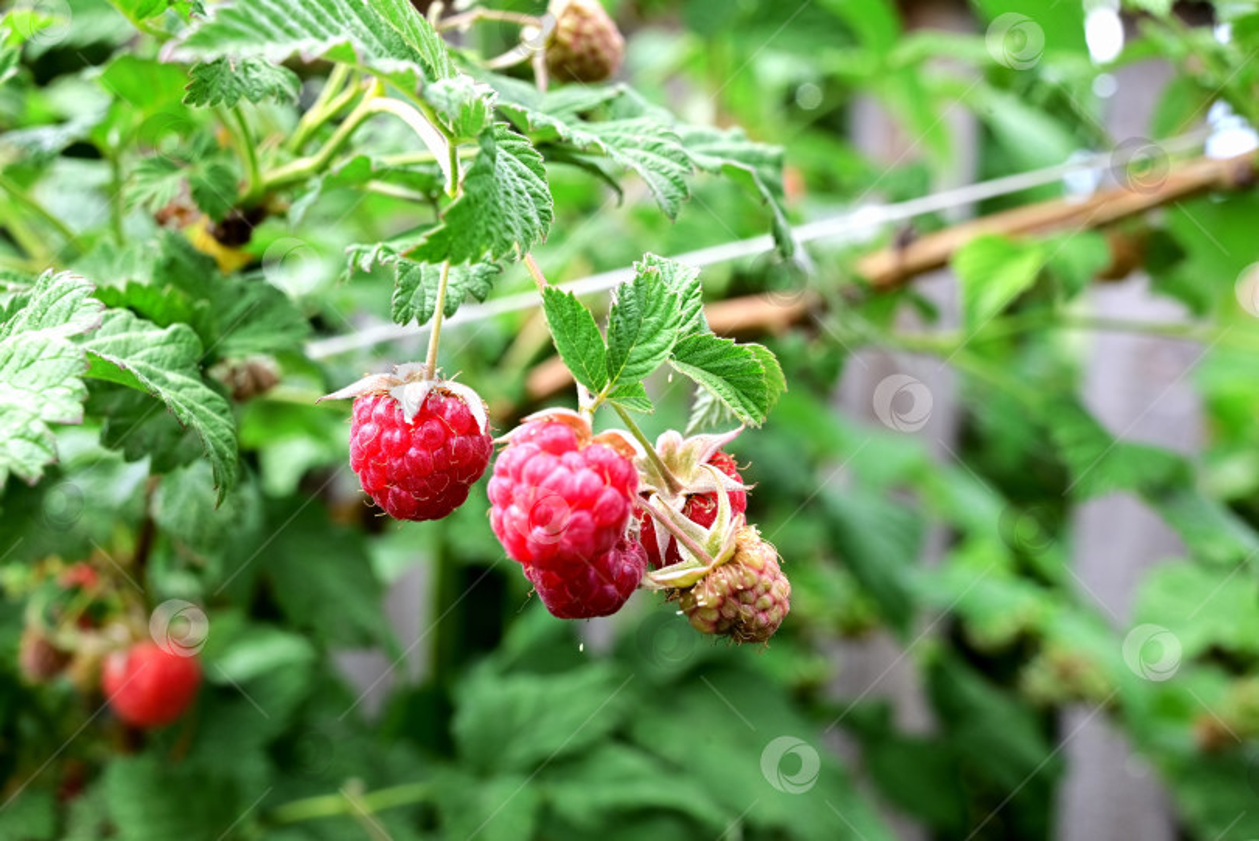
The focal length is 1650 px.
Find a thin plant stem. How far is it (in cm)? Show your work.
Pixel: (345, 806)
Edge pixels: (266, 818), (431, 790)
Size in the image = sqrt((431 - 266)**2 + (818 - 790)**2) = 167 px
Real size ~ 3.8 cm
Distance from the camera = focal length * real size / size in the image = 1650 * 3.8 / 167 = 37.5 cm
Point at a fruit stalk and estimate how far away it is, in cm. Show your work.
Pixel: (437, 319)
Edge pixels: (429, 378), (446, 260)
Size in the image = sqrt((446 - 429)**2 + (378 - 260)**2) = 119 px
Real size ~ 1.5 cm
Distance from the camera = focal length * real size / size in the image = 1650 * 1.5 / 119 = 20.8 cm
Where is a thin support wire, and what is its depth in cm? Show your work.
Pixel: (754, 247)
Edge pixels: (306, 353), (1208, 136)
Size in the image = sqrt((1208 - 306)**2 + (353 - 136)**2) = 928 px
Real size ~ 20.9 cm
Distance from the camera = focal length * real size / size in the image = 1650 * 20.9 / 928 = 37.2 cm
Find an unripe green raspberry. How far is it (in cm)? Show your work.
Pixel: (742, 594)
Edge pixels: (704, 633), (777, 554)
Size in the image = sqrt((777 - 704)**2 + (633 - 554)**2) = 108 px
Real size ~ 1.4 cm
Distance from the camera = focal length * real size / size in the image = 1650 * 1.4 / 108 = 21.4 cm
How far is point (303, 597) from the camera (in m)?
0.350
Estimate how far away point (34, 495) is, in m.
0.296
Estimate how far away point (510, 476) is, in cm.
20.0
